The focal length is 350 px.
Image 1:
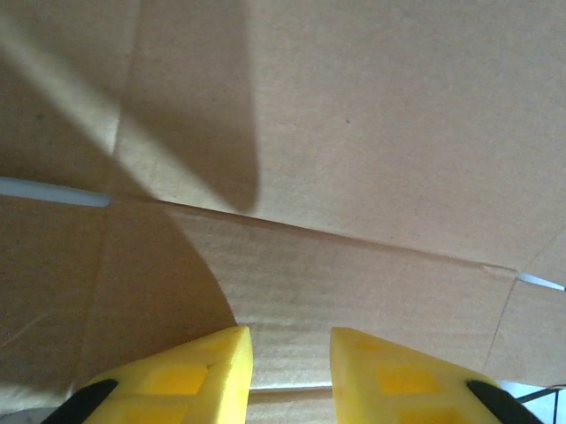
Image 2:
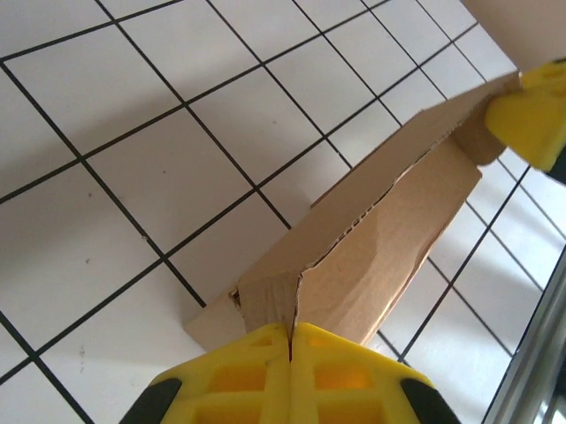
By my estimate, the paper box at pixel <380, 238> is 16cm from the camera.
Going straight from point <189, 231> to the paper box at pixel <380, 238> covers 17cm.
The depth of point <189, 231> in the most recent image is 28cm.
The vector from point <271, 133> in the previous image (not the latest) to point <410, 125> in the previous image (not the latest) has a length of 5cm.
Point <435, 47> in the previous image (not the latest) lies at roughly 11cm from the camera.
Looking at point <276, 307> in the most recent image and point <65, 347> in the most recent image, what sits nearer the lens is point <276, 307> in the most recent image.
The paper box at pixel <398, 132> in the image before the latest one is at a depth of 11cm.
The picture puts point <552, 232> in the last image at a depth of 45cm.
